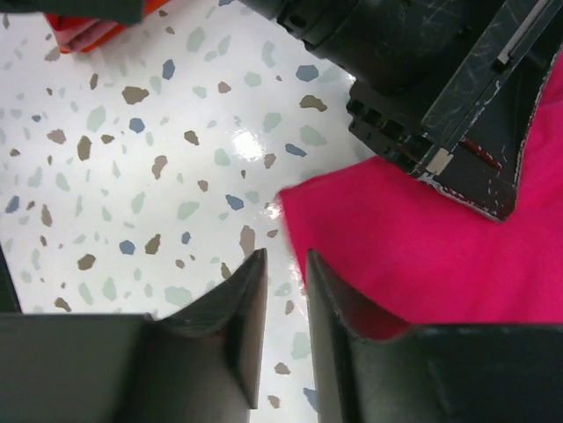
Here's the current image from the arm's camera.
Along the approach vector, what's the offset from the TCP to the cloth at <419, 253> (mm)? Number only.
32
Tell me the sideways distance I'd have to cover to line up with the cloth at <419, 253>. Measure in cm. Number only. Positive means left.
-7.9
